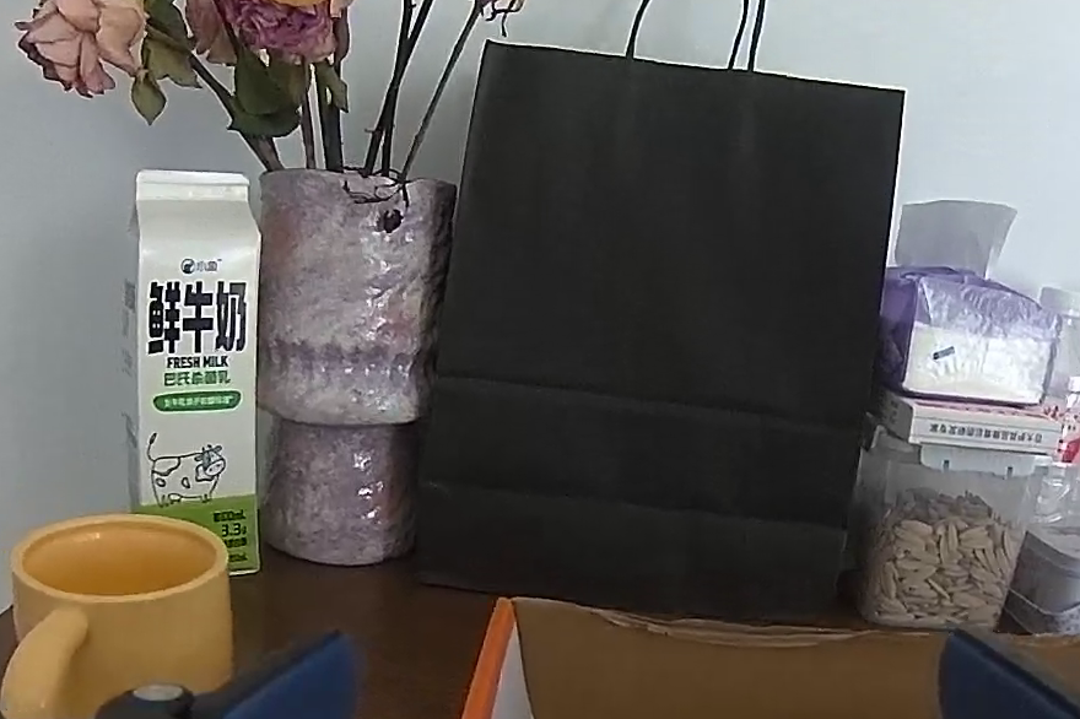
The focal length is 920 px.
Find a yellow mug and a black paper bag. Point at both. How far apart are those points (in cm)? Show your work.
Yellow mug: at (118, 601), depth ~ 28.6 cm
Black paper bag: at (657, 336), depth ~ 52.9 cm
Gap in the image plane ~ 22.6 cm
Depth gap = 52.9 - 28.6 = 24.3 cm
Distance = sqrt(gap in the image plane**2 + depth gap**2) = sqrt(22.6**2 + 24.3**2) = 33.2 cm
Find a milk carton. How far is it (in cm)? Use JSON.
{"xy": [194, 297], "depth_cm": 45.9}
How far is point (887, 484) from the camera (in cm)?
54.4
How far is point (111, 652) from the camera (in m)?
0.29
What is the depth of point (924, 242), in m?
0.58
